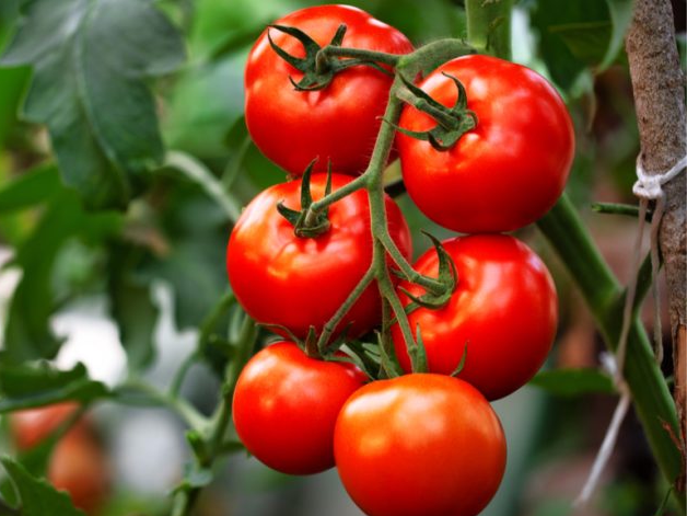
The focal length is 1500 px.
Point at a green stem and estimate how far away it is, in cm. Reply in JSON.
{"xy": [345, 308], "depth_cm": 54.1}
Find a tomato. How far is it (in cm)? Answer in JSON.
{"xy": [305, 261], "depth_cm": 54.7}
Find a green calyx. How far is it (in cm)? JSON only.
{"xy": [317, 59], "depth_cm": 55.1}
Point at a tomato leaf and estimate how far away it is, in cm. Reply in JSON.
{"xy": [31, 387], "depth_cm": 78.0}
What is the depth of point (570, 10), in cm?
67.9
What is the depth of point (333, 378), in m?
0.554
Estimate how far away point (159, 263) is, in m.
0.953
